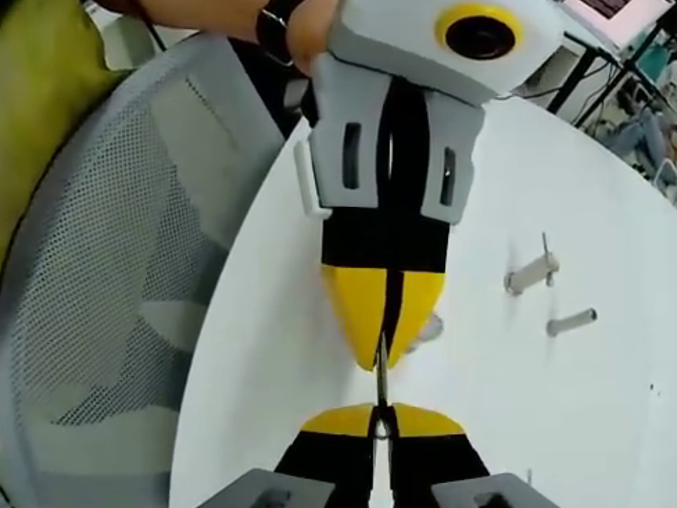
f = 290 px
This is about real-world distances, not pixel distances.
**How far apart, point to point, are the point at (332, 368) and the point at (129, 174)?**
Around 0.227 metres.

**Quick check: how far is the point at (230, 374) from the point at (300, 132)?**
Around 0.269 metres.

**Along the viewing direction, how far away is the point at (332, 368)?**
Around 0.225 metres.

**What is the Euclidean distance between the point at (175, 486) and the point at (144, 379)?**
Around 0.103 metres.

